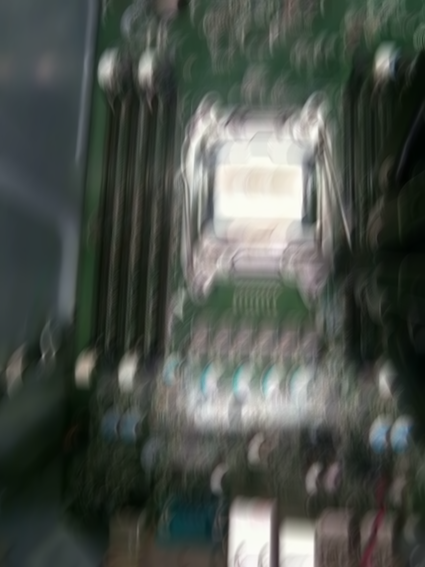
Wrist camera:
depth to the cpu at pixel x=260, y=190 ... 173mm
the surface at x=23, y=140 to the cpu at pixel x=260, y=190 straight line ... 105mm
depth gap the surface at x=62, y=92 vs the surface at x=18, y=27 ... 33mm
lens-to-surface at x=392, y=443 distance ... 164mm
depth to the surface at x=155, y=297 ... 176mm
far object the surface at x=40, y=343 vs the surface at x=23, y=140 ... the surface at x=40, y=343
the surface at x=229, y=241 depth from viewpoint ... 173mm
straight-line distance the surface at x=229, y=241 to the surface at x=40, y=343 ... 100mm
